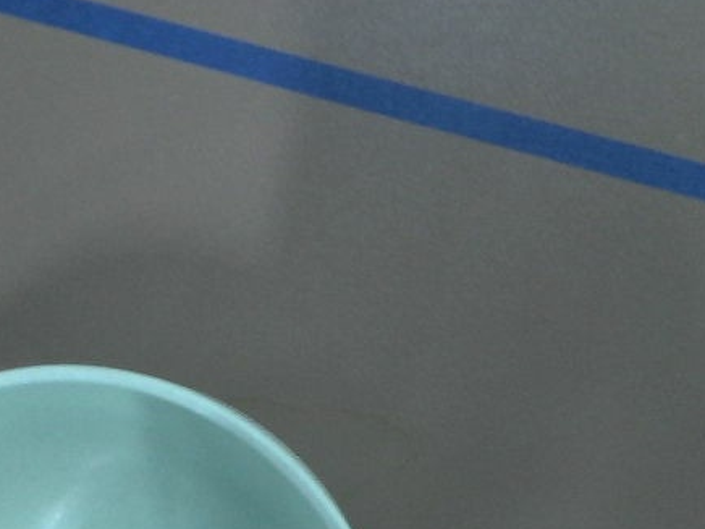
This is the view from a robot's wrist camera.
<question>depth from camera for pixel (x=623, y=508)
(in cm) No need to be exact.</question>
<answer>about 21 cm</answer>
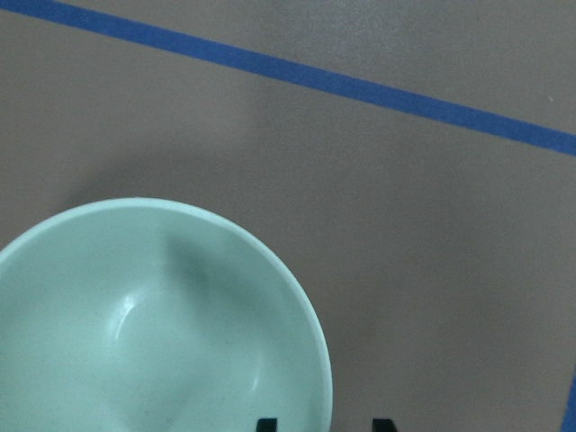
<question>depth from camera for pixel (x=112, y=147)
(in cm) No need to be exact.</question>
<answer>about 19 cm</answer>
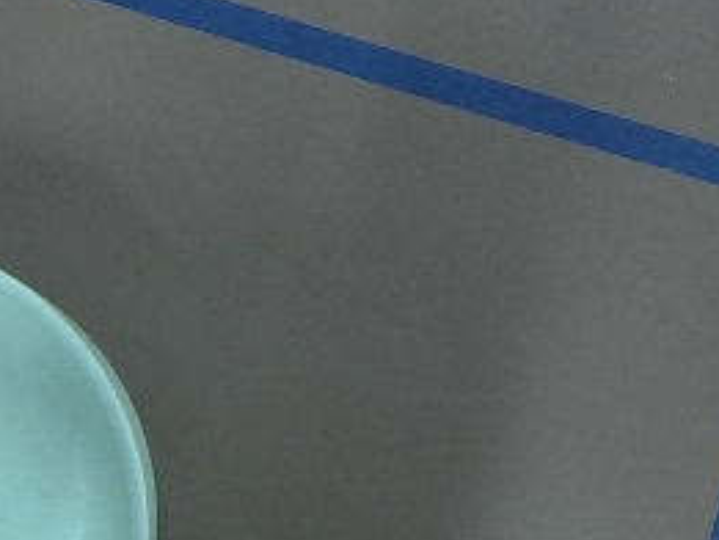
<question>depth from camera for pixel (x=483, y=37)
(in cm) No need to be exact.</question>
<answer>about 33 cm</answer>
